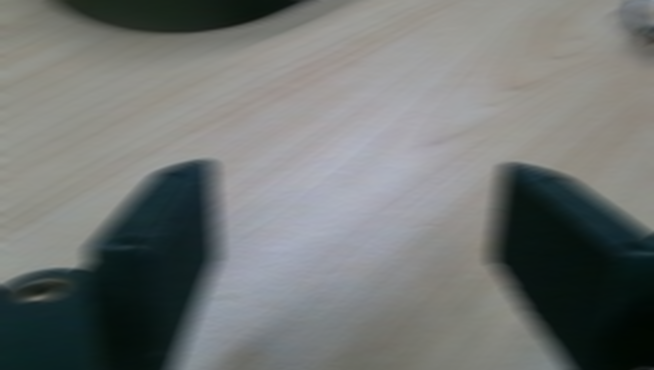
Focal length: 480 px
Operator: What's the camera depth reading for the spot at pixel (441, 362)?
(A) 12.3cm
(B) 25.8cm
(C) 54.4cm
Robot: (A)
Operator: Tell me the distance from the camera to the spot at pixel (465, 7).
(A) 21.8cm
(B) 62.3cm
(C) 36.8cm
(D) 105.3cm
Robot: (A)
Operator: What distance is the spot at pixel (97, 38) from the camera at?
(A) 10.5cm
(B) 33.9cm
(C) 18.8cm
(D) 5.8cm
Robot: (C)
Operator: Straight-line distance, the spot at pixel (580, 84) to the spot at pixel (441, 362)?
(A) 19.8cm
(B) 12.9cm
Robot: (B)
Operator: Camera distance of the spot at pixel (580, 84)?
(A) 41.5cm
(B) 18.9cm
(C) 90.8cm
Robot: (B)
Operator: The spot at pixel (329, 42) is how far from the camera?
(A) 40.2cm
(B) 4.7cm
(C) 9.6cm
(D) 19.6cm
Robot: (D)
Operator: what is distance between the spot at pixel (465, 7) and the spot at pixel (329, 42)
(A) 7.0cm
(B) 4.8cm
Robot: (A)
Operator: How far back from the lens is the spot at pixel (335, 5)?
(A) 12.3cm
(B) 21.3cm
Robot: (B)
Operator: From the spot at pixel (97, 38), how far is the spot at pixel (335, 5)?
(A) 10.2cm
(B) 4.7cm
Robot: (A)
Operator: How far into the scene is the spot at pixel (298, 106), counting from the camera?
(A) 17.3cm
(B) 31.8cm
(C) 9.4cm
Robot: (A)
